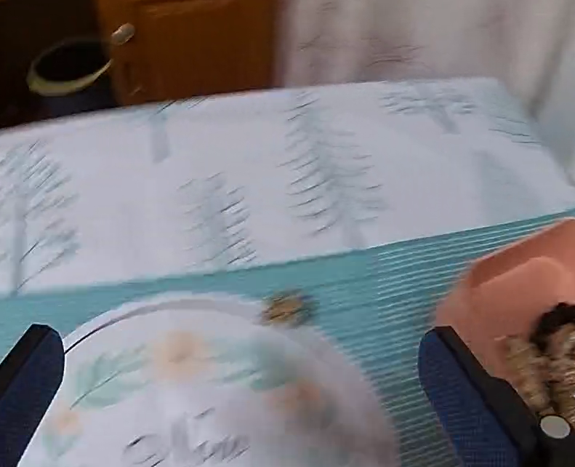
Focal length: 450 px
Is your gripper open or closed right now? It is open
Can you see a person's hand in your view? No, there isn't one
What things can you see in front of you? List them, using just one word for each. Plate, bowl, tablecloth, trinket
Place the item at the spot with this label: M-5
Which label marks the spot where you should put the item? The item should go to the spot labelled M-5.
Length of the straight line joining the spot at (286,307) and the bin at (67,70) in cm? About 108.2 cm
